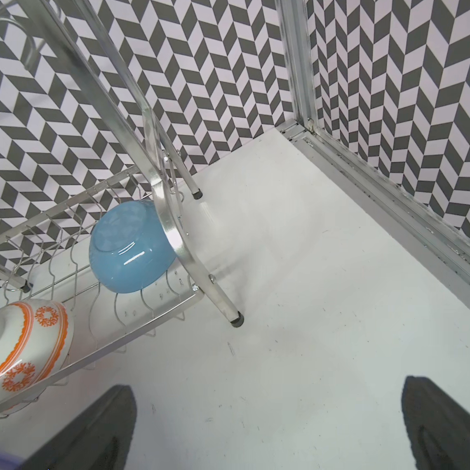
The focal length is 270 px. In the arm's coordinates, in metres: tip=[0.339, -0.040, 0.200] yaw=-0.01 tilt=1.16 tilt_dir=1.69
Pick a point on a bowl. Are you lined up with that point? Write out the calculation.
Bowl: pixel (132, 254)
Going straight down, the gripper lands at: (312, 441)
Gap right in the picture ≈ -0.161 m
Gap up in the picture ≈ 0.146 m
Picture right, in the arm's axes = (cos(yaw), sin(yaw)) = (cos(-0.01), sin(-0.01)) = (1.000, -0.010)
Picture up, in the arm's axes = (-sin(yaw), cos(yaw)) = (0.010, 1.000)
Move = gap right · picture right + gap up · picture up = -0.161 · (1.000, -0.010) + 0.146 · (0.010, 1.000) = (-0.160, 0.148) m
Goal = tip + move = (0.339, -0.040) + (-0.160, 0.148) = (0.179, 0.108) m
Length of the move = √((-0.160)² + 0.148²) = 0.218 m
Lined up (within 0.02 m)? 0.218 ≥ 0.02, so no
